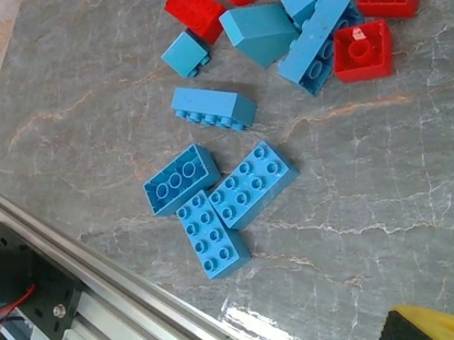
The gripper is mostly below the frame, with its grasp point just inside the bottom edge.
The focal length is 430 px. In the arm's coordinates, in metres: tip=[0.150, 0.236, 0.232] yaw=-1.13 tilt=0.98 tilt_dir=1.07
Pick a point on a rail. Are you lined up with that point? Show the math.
Rail: at (173, 318)
Going straight down, the gripper lands at: (411, 298)
Error right in the picture ≈ -0.185 m
Error up in the picture ≈ -0.019 m
Picture right, in the arm's axes = (cos(yaw), sin(yaw)) = (cos(-1.13), sin(-1.13)) = (0.427, -0.904)
Picture up, in the arm's axes = (-sin(yaw), cos(yaw)) = (0.904, 0.427)
Move = error right · picture right + error up · picture up = -0.185 · (0.427, -0.904) + (-0.019) · (0.904, 0.427) = (-0.096, 0.159) m
New position = tip + move = (0.150, 0.236) + (-0.096, 0.159) = (0.054, 0.395) m
Length of the move = √((-0.096)² + 0.159²) = 0.186 m
Lined up (within 0.02 m)? 0.186 ≥ 0.02, so no
